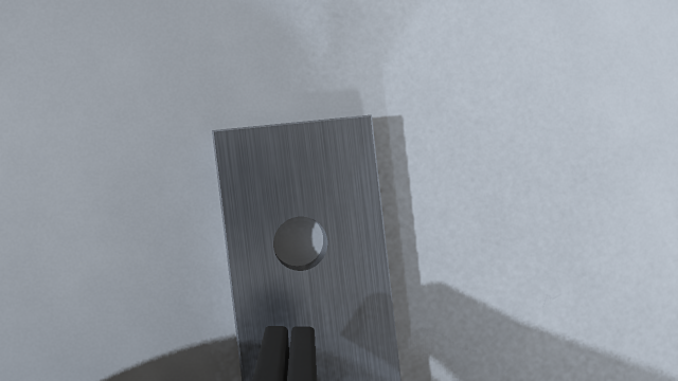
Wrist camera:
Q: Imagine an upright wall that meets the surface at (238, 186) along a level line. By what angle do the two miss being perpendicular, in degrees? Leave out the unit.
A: 0
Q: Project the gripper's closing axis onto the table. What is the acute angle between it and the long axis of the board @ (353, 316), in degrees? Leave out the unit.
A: 82
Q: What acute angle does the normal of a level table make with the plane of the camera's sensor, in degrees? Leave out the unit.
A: 81
